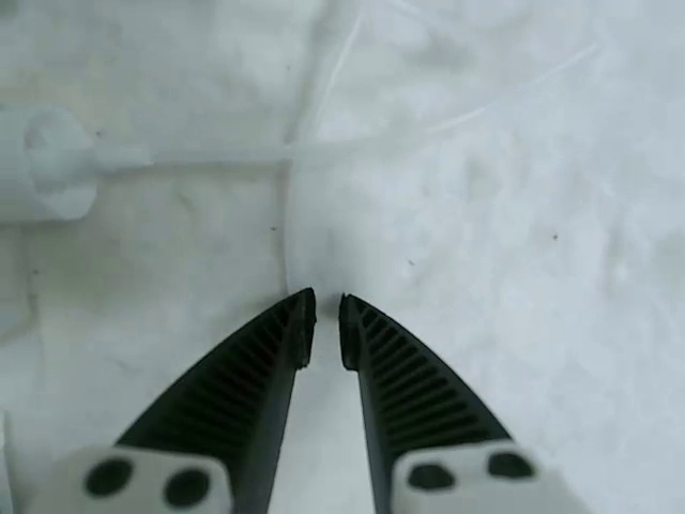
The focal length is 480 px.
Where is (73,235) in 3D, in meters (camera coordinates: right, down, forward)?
(-0.071, -0.006, 0.123)

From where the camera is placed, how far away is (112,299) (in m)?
0.13

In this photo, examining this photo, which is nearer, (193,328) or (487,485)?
(487,485)

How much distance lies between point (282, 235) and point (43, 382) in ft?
0.27

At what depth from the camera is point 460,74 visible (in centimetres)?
11.4

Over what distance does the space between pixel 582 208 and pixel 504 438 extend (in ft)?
0.23

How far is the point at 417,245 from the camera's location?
128mm

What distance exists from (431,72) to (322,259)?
0.05 metres

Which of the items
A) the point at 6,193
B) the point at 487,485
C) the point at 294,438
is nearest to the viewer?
the point at 487,485

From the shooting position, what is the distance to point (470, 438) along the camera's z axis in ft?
0.28

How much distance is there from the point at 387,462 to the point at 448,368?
0.03 m

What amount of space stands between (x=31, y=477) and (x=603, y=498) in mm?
182

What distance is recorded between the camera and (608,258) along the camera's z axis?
0.13 metres

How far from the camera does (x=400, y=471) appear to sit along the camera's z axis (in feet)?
0.25

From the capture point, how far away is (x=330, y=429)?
0.15 m

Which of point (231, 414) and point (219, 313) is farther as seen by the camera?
point (219, 313)

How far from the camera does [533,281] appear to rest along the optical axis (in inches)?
5.24

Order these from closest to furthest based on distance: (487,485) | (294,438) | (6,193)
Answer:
(487,485), (6,193), (294,438)

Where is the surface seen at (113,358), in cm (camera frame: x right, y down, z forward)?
(-6.7, 2.8, 13.5)

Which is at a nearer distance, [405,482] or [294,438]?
[405,482]

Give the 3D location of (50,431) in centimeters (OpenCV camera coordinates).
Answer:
(-8.9, 5.1, 14.2)

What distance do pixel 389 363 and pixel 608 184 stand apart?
0.244 ft

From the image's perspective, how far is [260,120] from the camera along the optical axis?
4.54 inches
